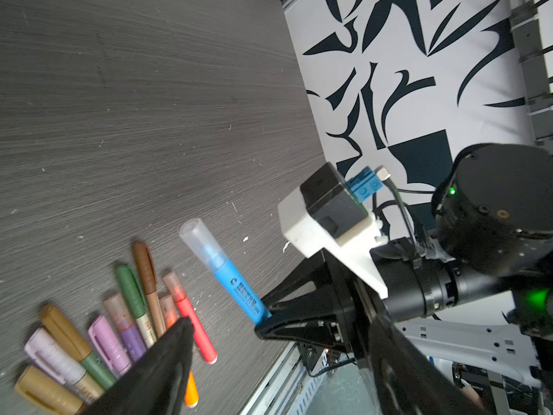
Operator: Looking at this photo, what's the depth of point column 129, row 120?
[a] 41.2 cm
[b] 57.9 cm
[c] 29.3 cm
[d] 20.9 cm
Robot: [c] 29.3 cm
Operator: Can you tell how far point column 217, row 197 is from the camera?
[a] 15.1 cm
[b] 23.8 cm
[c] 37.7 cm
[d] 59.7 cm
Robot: [c] 37.7 cm
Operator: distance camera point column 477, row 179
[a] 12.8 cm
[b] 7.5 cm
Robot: [a] 12.8 cm
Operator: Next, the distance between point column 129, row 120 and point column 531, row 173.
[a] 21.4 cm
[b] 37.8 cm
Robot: [b] 37.8 cm
